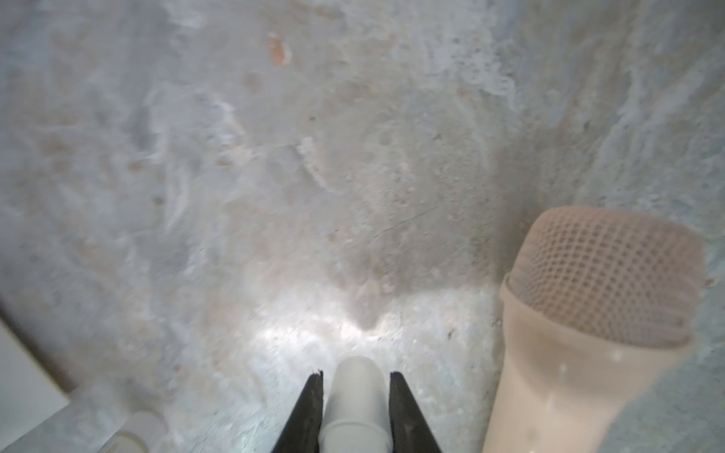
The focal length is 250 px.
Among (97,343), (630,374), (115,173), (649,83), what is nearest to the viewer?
(630,374)

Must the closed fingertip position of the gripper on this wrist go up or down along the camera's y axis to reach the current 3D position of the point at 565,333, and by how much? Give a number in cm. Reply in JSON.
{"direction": "up", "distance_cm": 2.6}

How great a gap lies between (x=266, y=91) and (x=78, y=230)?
124mm

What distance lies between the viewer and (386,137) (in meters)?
0.107

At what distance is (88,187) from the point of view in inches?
5.05

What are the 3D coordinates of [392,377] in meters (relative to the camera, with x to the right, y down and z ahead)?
(0.016, 0.045, 0.092)

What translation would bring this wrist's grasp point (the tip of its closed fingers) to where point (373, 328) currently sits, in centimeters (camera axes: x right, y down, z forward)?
(1.3, -1.0, 3.7)

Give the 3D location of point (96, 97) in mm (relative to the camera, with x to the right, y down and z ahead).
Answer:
(-115, -63, 116)

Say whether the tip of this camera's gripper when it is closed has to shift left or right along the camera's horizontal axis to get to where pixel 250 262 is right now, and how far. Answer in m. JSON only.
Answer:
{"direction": "left", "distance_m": 0.049}

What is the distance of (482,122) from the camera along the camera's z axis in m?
0.101

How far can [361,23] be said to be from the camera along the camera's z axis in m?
0.097

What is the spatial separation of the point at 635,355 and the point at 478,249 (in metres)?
0.056

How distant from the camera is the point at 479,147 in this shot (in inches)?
4.09

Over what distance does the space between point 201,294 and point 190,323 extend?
1.9cm

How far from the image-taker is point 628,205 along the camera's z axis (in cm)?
10.3

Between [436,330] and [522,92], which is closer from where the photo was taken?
[522,92]

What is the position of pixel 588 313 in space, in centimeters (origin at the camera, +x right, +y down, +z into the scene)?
(6.9, 1.8, 7.3)

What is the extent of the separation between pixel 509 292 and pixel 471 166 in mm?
49

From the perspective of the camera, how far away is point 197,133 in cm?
11.5

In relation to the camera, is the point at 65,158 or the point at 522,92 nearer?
the point at 522,92

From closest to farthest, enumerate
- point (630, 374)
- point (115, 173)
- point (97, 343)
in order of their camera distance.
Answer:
point (630, 374), point (115, 173), point (97, 343)

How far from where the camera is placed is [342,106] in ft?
0.347

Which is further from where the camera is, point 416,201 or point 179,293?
point 179,293

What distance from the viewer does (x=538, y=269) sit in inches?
3.34

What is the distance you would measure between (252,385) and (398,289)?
0.102 m

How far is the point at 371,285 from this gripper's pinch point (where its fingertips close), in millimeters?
45

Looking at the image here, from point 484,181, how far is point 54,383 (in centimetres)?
26.9
